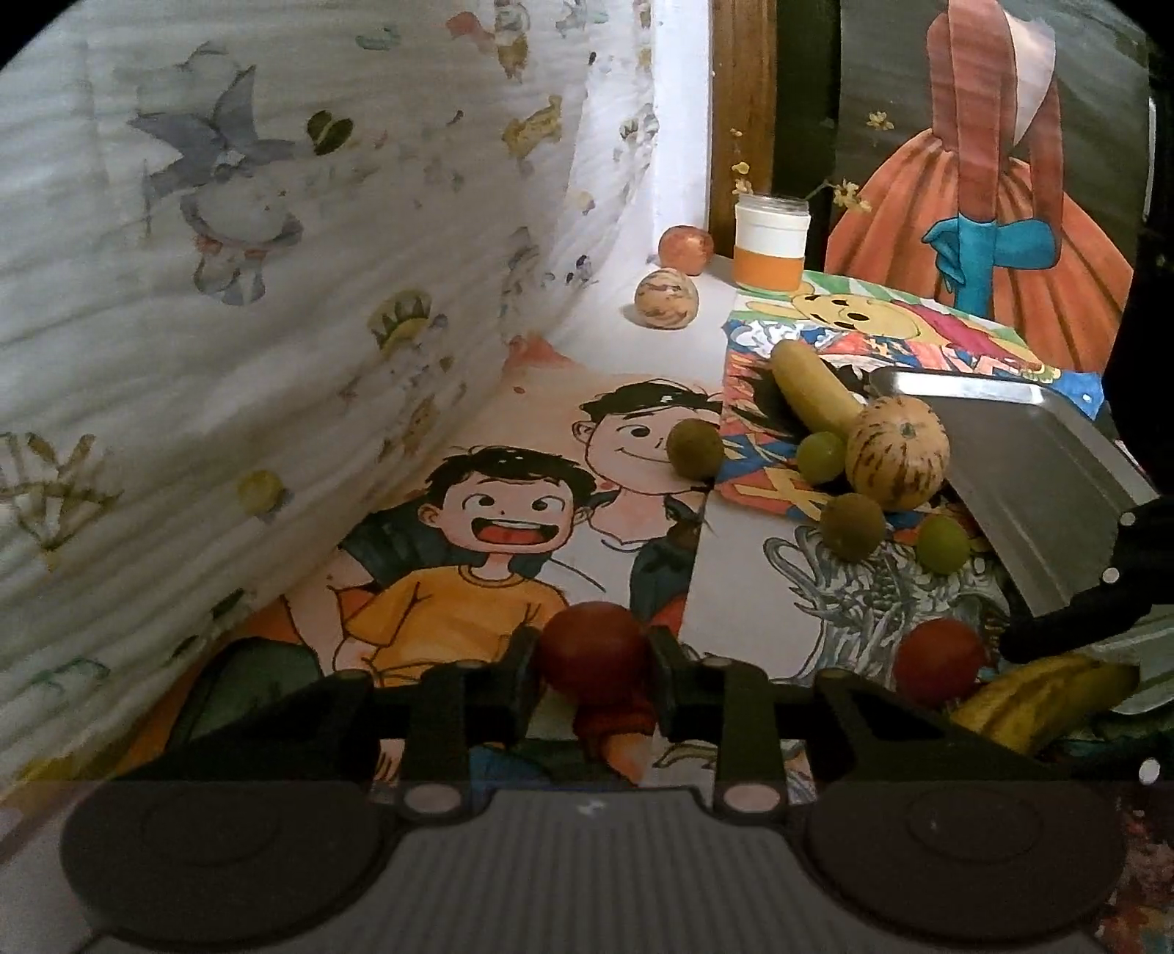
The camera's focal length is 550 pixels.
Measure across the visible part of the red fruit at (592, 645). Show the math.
Real size ≈ 2.8 cm
Opposite edges: (592, 602), (592, 705)
Size in pixels = 705 - 602 = 103 px
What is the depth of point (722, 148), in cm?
53.5
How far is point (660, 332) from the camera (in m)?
0.42
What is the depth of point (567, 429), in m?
0.29
